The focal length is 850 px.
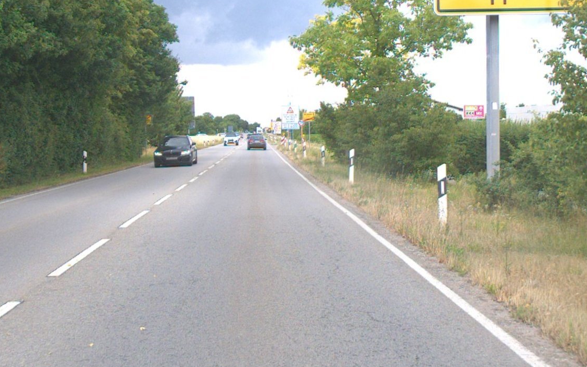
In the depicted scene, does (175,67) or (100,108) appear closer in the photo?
(100,108)

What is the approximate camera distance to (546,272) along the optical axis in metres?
8.63

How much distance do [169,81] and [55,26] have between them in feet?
82.8

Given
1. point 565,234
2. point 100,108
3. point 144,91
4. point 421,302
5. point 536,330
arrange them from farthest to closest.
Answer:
point 144,91, point 100,108, point 565,234, point 421,302, point 536,330

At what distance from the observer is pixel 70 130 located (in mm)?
34274

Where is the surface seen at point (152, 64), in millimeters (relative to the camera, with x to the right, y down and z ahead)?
(-8166, -6573, 48419)

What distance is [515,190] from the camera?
1615cm

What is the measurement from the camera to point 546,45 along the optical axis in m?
11.0

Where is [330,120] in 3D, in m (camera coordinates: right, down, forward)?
(1.69, -2.72, 38.36)

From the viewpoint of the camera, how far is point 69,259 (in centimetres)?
1036

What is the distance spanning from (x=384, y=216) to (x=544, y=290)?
7.31 meters

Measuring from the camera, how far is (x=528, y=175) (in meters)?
15.6

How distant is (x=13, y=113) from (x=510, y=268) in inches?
818

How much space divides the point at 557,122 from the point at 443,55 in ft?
60.4

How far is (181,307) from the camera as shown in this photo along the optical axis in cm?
752

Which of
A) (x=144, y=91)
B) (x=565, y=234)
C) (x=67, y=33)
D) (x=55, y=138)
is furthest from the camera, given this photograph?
(x=144, y=91)

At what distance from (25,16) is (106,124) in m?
16.8

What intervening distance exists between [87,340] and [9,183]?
21.8 meters

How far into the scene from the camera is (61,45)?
26.1 metres

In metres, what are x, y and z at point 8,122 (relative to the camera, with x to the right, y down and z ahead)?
(-8.91, -1.81, 26.11)

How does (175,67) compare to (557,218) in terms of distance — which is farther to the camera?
(175,67)

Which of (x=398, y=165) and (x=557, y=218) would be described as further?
(x=398, y=165)

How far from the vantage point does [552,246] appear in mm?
10431
